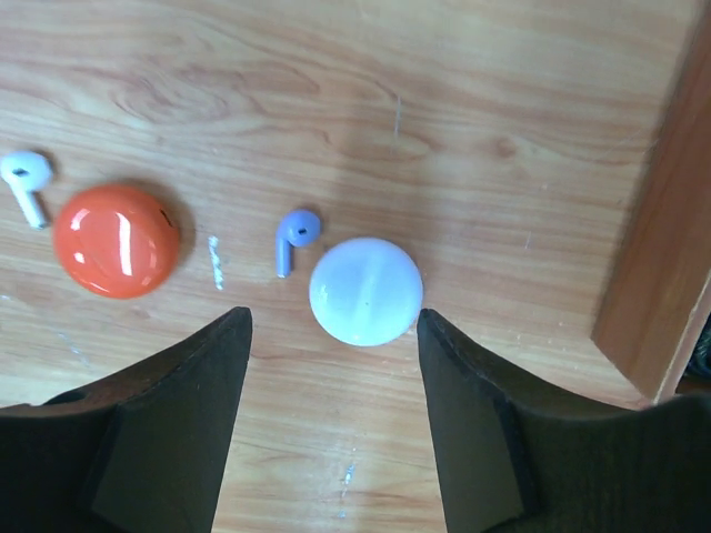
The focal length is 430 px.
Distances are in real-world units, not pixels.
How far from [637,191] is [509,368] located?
14.0 cm

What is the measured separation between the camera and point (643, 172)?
0.184 m

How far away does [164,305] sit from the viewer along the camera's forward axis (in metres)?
0.206

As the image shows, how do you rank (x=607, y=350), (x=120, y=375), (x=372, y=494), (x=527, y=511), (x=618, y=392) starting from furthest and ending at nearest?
(x=372, y=494) → (x=618, y=392) → (x=607, y=350) → (x=120, y=375) → (x=527, y=511)

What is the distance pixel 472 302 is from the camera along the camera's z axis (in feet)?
0.679

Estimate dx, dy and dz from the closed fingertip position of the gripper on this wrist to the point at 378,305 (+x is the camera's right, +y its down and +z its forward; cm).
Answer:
(1.7, -0.2, 3.4)

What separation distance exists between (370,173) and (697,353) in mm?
146

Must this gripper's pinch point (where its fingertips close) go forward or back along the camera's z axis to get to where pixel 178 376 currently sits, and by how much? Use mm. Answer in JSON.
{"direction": "back", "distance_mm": 61}

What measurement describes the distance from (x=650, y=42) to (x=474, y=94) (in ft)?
0.228

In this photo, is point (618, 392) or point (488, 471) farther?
point (618, 392)

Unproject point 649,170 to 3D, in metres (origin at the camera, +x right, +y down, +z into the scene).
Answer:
(0.127, -0.040, 0.183)

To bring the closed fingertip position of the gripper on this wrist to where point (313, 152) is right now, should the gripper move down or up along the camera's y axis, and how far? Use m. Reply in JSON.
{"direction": "up", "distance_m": 0.066}

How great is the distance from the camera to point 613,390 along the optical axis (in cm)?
22.6

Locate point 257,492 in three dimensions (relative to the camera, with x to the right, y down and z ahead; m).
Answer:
(-0.056, 0.134, 0.251)

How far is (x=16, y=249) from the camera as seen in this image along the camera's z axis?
0.642 feet

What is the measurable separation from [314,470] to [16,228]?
0.194 m

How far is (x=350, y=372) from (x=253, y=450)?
0.245 ft

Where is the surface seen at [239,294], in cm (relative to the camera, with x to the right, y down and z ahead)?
(-5.3, 1.5, 20.5)

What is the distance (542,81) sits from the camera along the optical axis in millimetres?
171

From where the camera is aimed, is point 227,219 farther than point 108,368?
No

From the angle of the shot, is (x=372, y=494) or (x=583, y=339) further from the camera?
(x=372, y=494)

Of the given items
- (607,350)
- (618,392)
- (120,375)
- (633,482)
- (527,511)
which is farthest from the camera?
(618,392)

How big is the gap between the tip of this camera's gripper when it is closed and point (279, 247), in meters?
0.056

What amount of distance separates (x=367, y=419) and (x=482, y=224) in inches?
4.69

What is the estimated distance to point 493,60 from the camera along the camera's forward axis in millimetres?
168

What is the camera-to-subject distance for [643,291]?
0.180m

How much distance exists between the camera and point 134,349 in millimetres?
215
